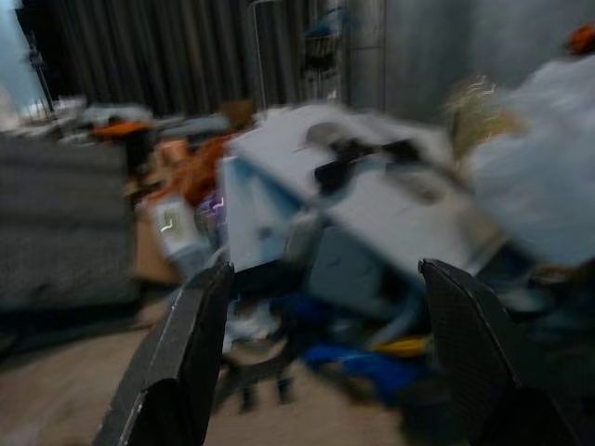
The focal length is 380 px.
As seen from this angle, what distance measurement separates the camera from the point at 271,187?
0.260 metres

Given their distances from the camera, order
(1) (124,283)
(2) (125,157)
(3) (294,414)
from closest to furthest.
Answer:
(3) (294,414)
(1) (124,283)
(2) (125,157)

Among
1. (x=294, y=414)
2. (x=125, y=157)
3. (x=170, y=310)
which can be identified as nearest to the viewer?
(x=170, y=310)

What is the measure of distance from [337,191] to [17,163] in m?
0.310

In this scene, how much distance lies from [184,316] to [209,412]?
0.90 inches

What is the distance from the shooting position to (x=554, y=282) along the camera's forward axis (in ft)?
0.613

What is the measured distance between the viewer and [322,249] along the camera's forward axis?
21.3cm

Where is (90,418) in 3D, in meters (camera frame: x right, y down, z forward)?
(-0.110, 0.104, 0.201)

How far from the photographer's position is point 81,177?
1.169 feet

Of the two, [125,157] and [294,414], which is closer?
[294,414]

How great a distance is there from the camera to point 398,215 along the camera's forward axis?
0.700 feet

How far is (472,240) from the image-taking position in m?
0.205

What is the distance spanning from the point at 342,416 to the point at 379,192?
0.124m

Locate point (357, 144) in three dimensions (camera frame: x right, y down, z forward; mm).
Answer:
(42, -55, 262)

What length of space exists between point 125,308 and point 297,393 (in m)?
0.148

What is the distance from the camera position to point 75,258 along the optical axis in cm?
27.8

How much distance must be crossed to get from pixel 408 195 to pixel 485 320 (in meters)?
0.155

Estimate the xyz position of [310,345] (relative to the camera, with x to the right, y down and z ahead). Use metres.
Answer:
(0.008, 0.072, 0.223)

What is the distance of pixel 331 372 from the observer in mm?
215

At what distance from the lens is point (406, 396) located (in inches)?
7.33

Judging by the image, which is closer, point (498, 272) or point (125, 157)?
point (498, 272)

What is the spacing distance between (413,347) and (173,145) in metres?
0.589
